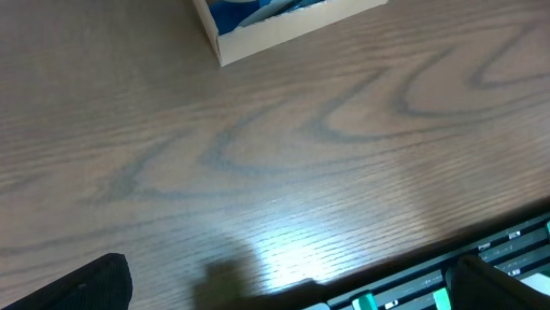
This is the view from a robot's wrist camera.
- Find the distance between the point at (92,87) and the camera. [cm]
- 34.6 centimetres
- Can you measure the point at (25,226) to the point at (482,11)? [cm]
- 53.2 centimetres
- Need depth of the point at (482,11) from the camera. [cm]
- 38.5 centimetres
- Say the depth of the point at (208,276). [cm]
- 35.7 centimetres
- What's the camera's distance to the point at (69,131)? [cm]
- 34.5 centimetres
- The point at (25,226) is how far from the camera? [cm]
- 34.1 centimetres
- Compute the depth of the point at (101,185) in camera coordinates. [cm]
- 34.8 centimetres
